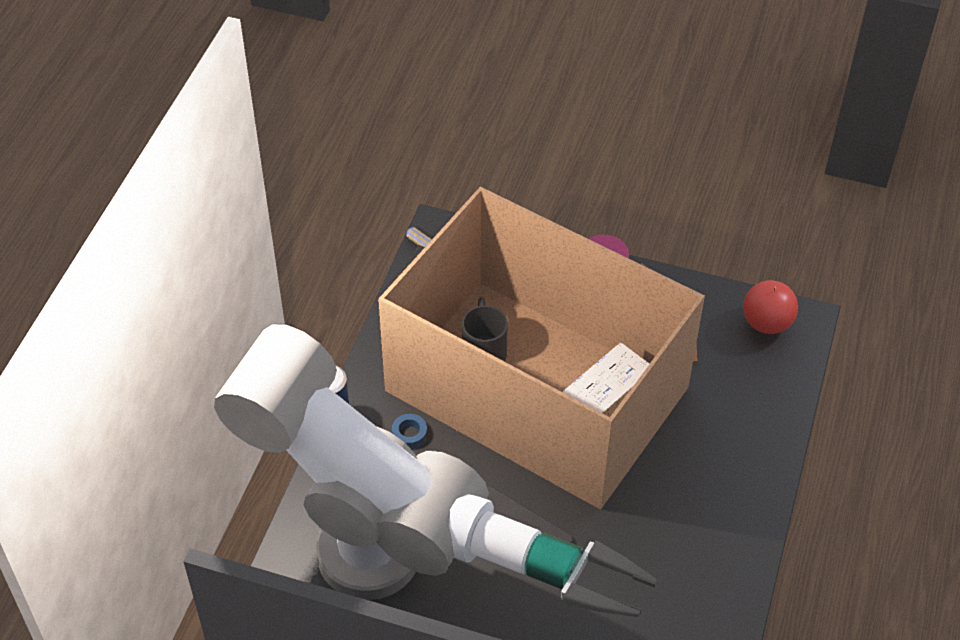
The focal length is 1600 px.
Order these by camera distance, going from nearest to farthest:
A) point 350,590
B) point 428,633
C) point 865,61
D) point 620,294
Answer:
point 428,633, point 350,590, point 620,294, point 865,61

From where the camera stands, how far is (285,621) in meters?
2.04

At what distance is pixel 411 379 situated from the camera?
2360 millimetres

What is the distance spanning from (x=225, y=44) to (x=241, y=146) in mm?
221

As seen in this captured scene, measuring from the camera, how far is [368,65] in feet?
12.63

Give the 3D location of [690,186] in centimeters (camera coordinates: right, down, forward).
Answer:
(47.3, -30.0, 360.7)

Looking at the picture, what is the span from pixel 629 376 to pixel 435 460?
0.40 m

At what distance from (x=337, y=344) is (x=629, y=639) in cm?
131.0

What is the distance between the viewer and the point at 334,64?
12.634 ft

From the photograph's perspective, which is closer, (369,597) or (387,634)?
(387,634)

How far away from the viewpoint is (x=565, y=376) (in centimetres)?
244.5

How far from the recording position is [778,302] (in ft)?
8.03

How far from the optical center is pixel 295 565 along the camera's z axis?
224.2cm

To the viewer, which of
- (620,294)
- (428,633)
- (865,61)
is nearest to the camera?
(428,633)

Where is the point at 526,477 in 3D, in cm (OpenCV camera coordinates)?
(6.8, 22.9, 233.5)

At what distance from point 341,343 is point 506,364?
1183mm

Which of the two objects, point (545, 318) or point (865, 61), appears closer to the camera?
point (545, 318)

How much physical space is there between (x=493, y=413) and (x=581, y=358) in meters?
0.23

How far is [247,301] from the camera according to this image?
9.334ft

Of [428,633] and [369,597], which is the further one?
[369,597]

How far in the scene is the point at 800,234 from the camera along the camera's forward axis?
3.52 metres

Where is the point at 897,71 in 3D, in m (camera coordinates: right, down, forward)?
(0.870, -0.518, 3.343)

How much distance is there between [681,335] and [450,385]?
33.8 cm
